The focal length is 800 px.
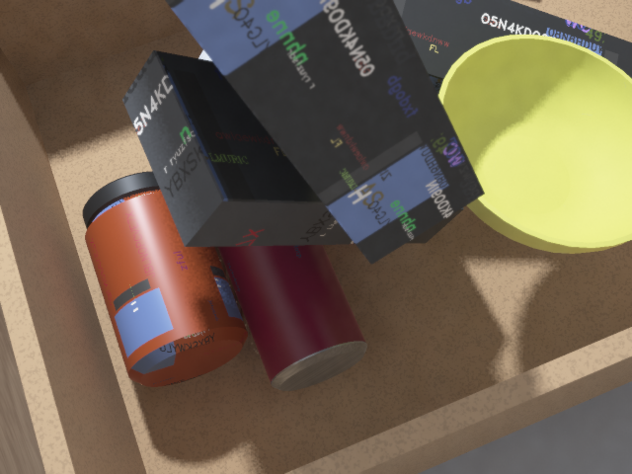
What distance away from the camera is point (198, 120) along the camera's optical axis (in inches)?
15.02

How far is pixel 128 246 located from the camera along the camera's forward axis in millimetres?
498

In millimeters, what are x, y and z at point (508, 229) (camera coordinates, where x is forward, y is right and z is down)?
(411, 98, -4)

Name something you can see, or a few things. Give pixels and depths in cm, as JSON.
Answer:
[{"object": "jar", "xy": [159, 286], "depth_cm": 48.6}, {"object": "bowl", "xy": [546, 141], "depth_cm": 48.9}, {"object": "can", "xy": [294, 312], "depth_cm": 49.1}]

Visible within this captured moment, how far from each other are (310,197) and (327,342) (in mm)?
120

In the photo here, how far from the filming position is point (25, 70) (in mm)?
622

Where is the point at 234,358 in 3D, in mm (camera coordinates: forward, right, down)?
(549, -56, 83)

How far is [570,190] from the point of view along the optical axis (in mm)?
475

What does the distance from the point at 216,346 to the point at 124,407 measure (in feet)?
0.295

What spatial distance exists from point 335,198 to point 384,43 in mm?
72

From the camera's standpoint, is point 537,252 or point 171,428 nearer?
point 171,428

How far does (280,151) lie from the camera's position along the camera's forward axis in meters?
0.407

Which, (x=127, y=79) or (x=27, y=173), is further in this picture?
(x=127, y=79)

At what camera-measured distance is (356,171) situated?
1.047 ft

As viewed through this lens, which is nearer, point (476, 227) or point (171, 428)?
point (171, 428)

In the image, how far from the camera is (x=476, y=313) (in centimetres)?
55.5

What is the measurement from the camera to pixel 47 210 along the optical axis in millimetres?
532

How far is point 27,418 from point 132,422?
877mm
